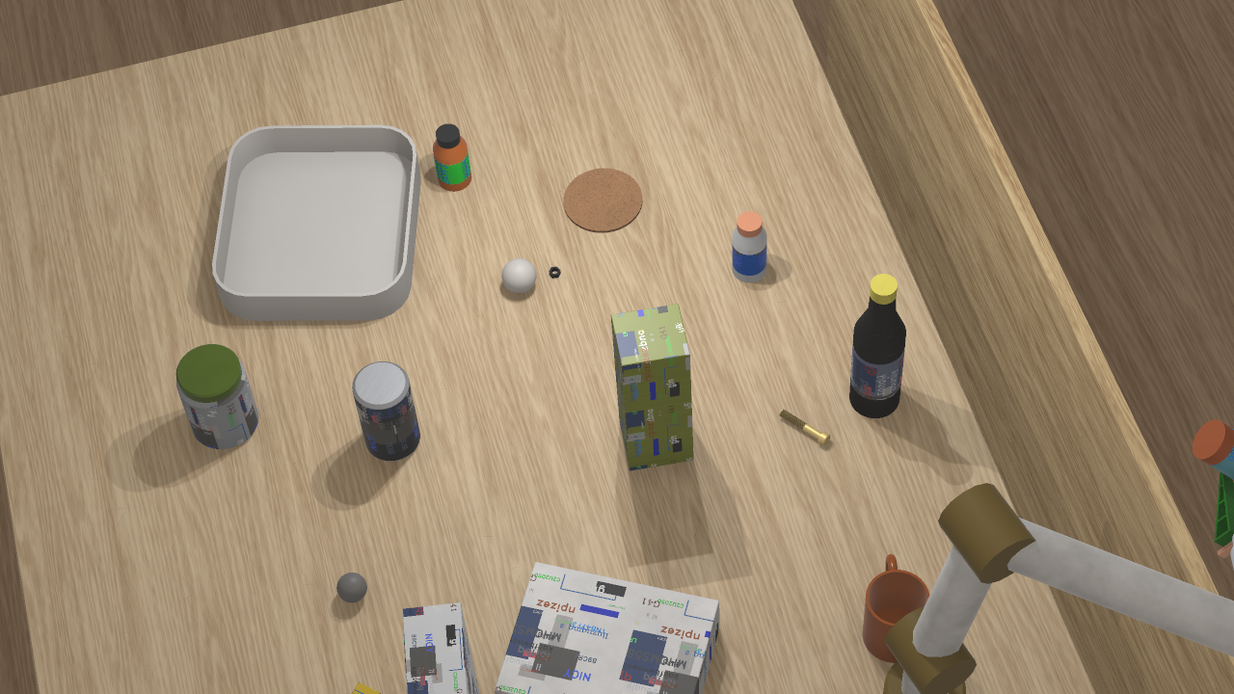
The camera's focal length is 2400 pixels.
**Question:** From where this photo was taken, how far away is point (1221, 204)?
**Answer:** 4.00 m

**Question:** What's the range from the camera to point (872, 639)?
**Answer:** 2.64 m

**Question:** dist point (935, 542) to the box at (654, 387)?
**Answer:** 0.38 m

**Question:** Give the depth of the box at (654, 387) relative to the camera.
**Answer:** 2.68 m

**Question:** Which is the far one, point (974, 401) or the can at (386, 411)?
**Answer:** point (974, 401)

